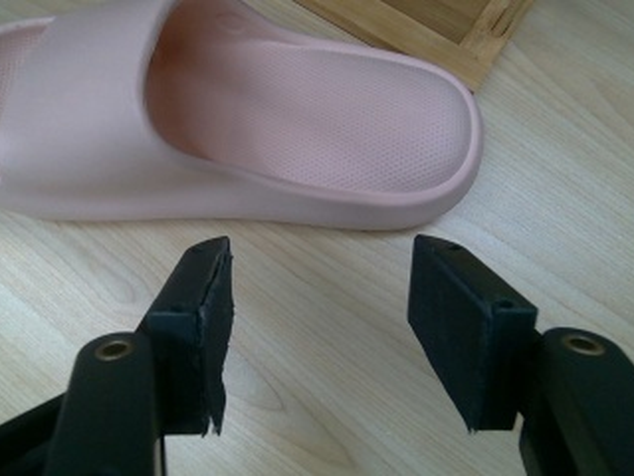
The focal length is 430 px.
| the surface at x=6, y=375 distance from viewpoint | 20 centimeters |
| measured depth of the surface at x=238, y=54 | 21 centimeters |
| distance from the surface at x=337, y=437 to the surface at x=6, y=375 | 16 centimeters |
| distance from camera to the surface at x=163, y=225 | 22 centimeters |
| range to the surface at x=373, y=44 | 24 centimeters |
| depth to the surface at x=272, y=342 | 21 centimeters |
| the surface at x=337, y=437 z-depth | 20 centimeters |
